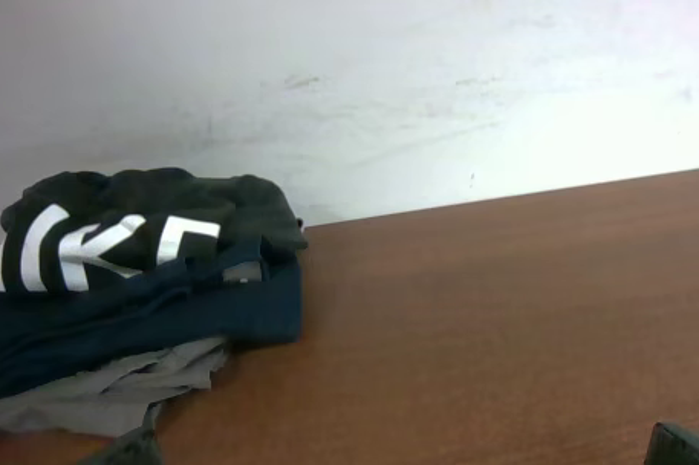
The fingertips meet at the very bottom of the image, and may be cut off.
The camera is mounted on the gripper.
- the garment at 95,227 depth along approach from the fingertips (inches): 11.3
- the garment at 95,227 offset left or right of the fingertips (inches; positive means left): 9.5
- distance from fingertips to the fabric at 95,403 (inches): 12.9
